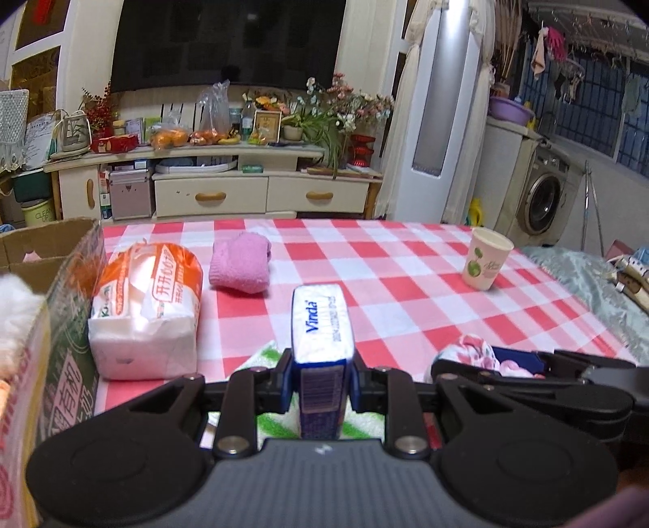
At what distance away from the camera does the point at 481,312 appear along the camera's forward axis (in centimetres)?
37.5

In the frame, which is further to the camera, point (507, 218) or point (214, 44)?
point (507, 218)

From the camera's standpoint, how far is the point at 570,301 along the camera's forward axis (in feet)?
1.492

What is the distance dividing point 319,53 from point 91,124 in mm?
1219

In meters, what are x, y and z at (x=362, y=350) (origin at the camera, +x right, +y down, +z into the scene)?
(0.038, 0.064, 0.287)

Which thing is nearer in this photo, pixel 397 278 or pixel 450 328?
pixel 450 328

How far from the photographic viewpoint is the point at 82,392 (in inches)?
6.17

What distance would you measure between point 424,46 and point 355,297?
4.846 feet

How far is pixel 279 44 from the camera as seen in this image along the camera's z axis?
1158 millimetres

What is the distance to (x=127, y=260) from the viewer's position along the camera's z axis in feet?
0.712

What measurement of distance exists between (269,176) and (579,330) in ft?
4.238

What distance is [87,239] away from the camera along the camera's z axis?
0.628 feet

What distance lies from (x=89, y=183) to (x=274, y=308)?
1335mm

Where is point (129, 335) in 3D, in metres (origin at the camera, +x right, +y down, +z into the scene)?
(-0.140, 0.037, 0.185)

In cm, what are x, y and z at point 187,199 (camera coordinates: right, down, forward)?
(-60.8, -38.3, 123.2)

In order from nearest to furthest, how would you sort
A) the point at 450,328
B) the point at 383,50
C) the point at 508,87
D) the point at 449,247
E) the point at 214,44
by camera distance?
the point at 450,328 → the point at 449,247 → the point at 214,44 → the point at 383,50 → the point at 508,87

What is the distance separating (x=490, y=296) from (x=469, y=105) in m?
1.316

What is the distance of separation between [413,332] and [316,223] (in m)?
0.290

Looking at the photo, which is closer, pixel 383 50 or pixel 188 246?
pixel 188 246

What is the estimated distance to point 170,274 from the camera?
224mm

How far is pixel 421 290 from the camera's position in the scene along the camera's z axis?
40.0cm

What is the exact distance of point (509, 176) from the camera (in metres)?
1.577

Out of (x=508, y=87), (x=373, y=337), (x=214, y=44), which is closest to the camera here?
(x=373, y=337)
